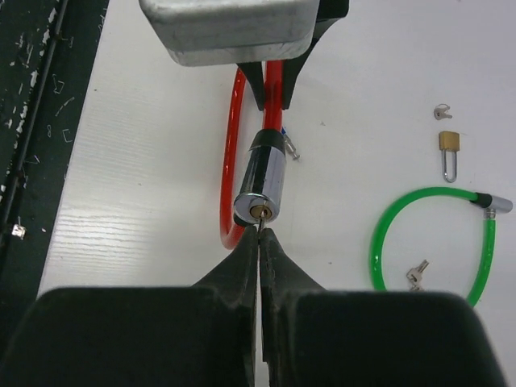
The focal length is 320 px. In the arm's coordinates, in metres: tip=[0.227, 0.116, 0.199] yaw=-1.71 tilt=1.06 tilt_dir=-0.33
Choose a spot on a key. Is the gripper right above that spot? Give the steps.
Key: pixel (414, 274)
Spot straight below the gripper: (202, 241)
Offset right in the image ≈ 0.275 m
Offset up in the image ≈ -0.041 m
Image right, in the arm's axes = (cos(yaw), sin(yaw)) = (cos(-1.71), sin(-1.71)) = (-0.139, -0.990)
Image up, in the arm's axes = (-sin(yaw), cos(yaw)) = (0.990, -0.139)
Move = offset right × image right + offset up × image up = 0.275 × (-0.139, -0.990) + (-0.041) × (0.990, -0.139) = (-0.079, -0.267) m
Target = tip + move = (0.227, 0.116) + (-0.079, -0.267) = (0.148, -0.151) m
Length of the move = √((-0.079)² + (-0.267)²) = 0.278 m
Lined up (within 0.02 m)? 0.278 ≥ 0.02, so no
